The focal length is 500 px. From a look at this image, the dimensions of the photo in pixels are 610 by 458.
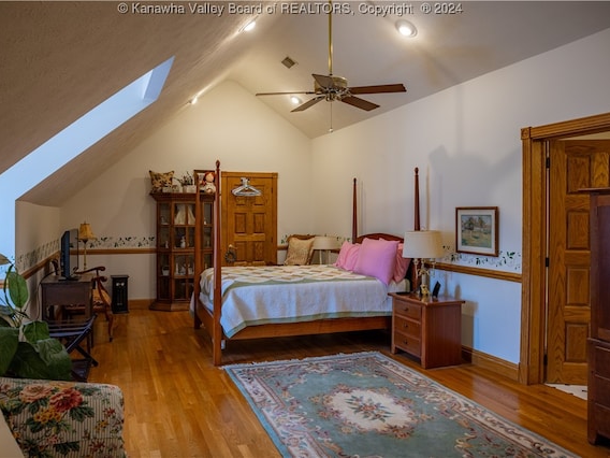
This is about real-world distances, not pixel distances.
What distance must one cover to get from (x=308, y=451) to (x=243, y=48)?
4418 mm

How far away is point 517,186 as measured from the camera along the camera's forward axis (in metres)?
4.14

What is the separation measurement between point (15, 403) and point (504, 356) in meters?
3.81

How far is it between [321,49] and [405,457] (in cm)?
432

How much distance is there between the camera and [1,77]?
1.58 meters

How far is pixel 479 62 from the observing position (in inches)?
171

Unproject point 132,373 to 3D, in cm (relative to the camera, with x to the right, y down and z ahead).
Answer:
(-148, 124, 420)

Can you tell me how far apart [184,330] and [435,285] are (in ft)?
9.67

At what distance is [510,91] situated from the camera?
13.8ft

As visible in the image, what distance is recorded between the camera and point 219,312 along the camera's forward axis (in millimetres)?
4548

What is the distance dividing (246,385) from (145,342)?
6.00 feet

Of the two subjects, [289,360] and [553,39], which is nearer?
[553,39]

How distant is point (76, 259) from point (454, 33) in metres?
5.75

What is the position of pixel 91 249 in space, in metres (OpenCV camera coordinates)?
(-3.10, 0.30, 7.13)

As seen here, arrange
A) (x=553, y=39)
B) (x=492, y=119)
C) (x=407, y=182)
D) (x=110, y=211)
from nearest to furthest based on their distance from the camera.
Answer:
(x=553, y=39), (x=492, y=119), (x=407, y=182), (x=110, y=211)

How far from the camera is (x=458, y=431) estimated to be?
10.3 feet

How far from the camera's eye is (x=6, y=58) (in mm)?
1487

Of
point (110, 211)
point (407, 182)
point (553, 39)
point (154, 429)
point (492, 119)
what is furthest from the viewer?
point (110, 211)

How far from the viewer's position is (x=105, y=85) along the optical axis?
2.67 m

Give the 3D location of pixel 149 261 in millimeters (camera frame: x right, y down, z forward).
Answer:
(-2351, 496, 7443)

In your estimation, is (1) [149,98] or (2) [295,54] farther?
(2) [295,54]

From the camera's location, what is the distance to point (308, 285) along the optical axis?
485cm
